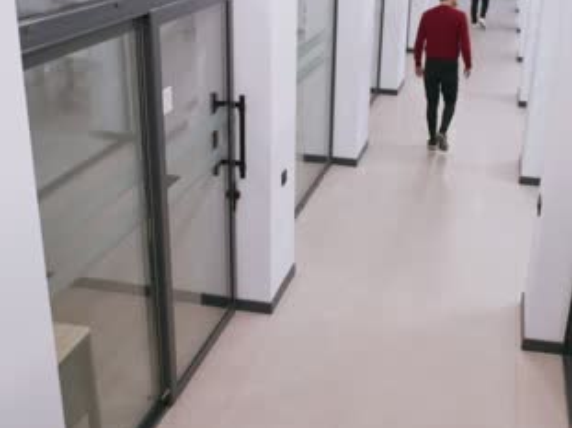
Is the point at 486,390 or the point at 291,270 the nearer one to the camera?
the point at 486,390

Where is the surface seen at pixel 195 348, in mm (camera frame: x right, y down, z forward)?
(-510, 777, 4645)

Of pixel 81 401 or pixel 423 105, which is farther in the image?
pixel 423 105

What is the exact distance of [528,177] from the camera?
23.8 feet

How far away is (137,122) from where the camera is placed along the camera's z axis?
139 inches

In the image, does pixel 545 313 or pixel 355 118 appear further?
pixel 355 118

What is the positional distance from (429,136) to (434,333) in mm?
3983

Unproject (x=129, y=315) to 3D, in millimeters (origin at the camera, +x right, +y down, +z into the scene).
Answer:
(-724, 475, 3800)

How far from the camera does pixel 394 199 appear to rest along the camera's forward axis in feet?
23.0

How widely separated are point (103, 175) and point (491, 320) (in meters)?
2.86

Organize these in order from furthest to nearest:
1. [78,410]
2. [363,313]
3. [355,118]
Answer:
[355,118] > [363,313] > [78,410]

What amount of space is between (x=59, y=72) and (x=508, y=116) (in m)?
7.49

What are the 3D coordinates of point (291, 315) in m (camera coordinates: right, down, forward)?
(0.05, 0.65, 5.11)

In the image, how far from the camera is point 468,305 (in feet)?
17.2

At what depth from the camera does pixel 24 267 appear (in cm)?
259

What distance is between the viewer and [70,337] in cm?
327

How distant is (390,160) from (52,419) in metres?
5.56

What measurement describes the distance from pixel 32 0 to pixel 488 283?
12.7 feet

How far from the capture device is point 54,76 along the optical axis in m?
2.89

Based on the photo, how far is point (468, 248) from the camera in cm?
607

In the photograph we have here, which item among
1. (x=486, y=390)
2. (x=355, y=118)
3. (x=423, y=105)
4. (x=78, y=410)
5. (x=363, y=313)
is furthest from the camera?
(x=423, y=105)

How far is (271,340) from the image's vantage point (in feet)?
15.9

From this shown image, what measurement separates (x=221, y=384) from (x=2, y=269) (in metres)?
2.17
